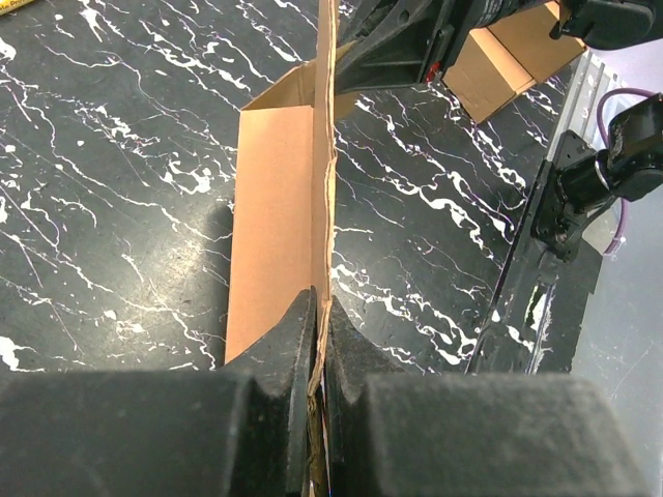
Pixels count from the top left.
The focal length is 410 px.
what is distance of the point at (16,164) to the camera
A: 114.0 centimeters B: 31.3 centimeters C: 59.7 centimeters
B
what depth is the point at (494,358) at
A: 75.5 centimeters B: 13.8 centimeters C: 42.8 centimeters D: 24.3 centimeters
C
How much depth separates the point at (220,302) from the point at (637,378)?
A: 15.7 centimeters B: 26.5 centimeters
A
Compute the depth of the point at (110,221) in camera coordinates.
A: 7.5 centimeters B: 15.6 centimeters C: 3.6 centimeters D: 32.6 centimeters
D
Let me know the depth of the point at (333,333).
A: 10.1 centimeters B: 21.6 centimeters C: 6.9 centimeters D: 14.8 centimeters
A
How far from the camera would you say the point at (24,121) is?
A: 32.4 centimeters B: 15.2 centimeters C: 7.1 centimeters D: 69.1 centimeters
A
